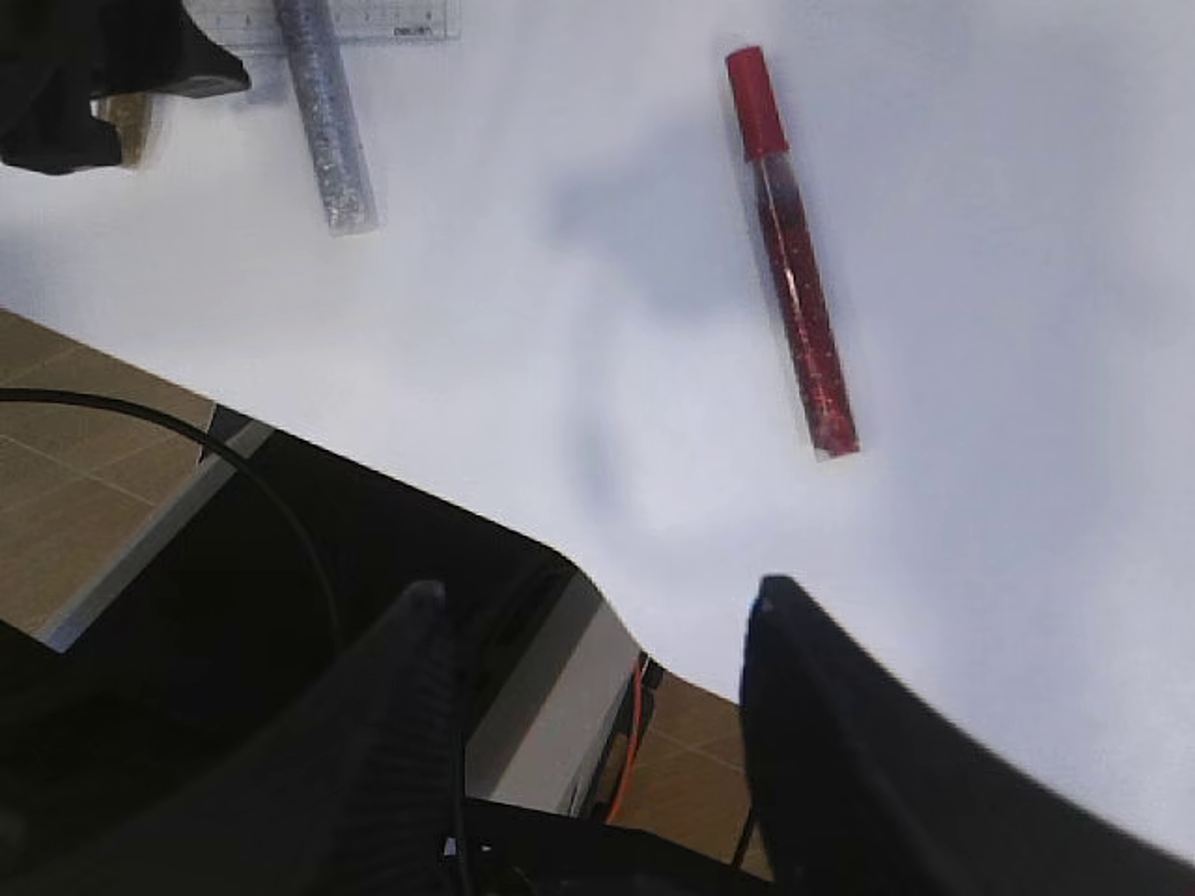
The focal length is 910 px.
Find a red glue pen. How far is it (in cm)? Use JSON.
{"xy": [794, 262], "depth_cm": 28.6}
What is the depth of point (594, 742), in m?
0.854
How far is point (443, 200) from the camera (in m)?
0.310
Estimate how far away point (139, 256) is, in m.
0.329
